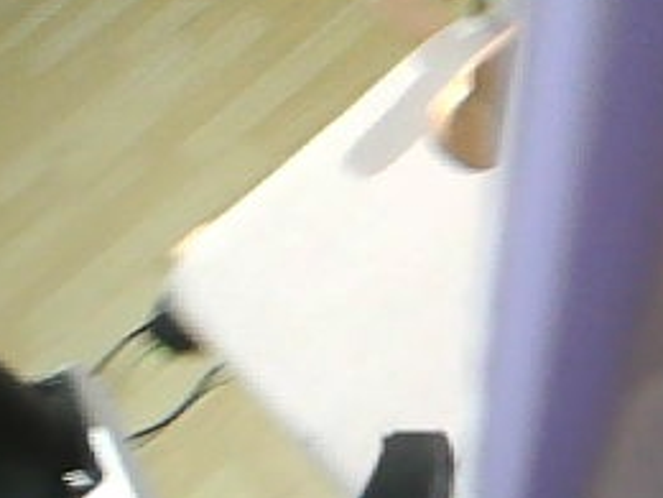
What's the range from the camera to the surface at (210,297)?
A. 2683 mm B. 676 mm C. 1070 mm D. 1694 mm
C
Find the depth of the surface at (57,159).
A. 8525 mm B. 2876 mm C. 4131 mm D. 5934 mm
B
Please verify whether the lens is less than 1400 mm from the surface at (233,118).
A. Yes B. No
B
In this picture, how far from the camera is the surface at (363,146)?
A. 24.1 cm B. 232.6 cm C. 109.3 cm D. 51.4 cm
C
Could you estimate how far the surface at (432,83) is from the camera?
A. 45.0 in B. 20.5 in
A
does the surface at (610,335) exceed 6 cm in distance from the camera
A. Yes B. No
A
